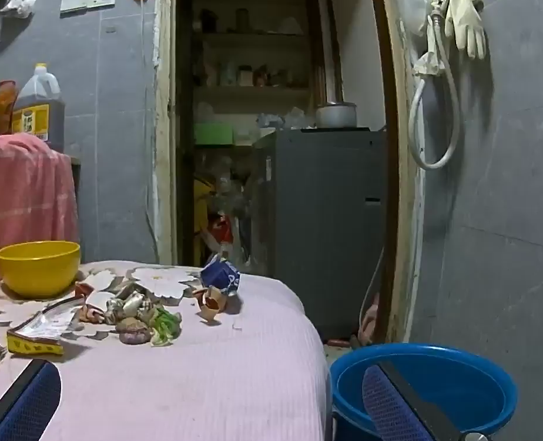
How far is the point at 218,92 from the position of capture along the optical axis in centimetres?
215.8

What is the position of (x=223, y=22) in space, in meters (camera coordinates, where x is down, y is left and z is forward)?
(-1.309, 0.257, 2.112)

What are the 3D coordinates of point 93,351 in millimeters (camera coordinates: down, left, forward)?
(120, 162, 289)

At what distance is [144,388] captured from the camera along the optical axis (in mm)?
244

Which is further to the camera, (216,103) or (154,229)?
(216,103)

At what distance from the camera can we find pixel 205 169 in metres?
1.996

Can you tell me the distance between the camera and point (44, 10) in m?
0.802

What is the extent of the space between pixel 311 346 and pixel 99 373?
7.94 inches

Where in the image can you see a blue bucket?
(422, 395)

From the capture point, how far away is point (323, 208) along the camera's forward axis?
136.2 cm

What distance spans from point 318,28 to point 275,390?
2.317 meters

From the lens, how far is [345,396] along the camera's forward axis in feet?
1.566

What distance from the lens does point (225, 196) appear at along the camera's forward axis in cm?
191.7

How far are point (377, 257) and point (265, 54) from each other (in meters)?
1.492

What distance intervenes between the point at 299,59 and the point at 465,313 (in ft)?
6.106

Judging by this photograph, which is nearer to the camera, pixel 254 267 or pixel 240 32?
pixel 254 267

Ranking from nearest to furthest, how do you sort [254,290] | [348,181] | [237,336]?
1. [237,336]
2. [254,290]
3. [348,181]

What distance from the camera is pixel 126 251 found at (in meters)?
0.913

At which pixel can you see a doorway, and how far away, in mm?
[270, 101], 2241 mm
